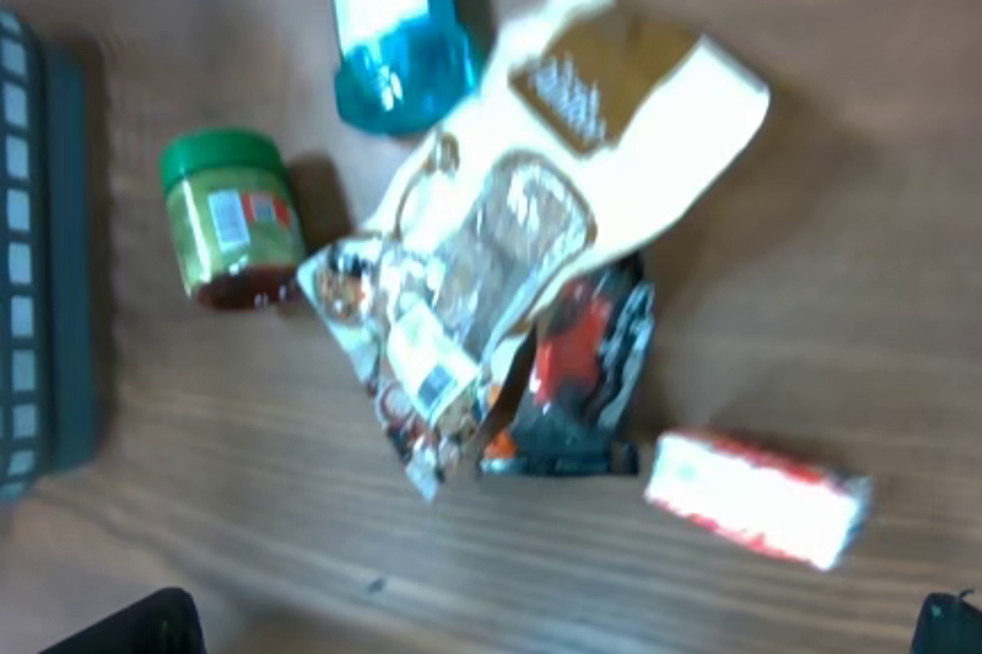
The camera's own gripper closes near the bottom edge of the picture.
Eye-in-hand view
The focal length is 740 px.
From the fingertips, the distance to the red-and-white packet comes to 0.18 m.
From the fingertips, the distance to the bottle located at <410, 51> comes to 0.33 m.
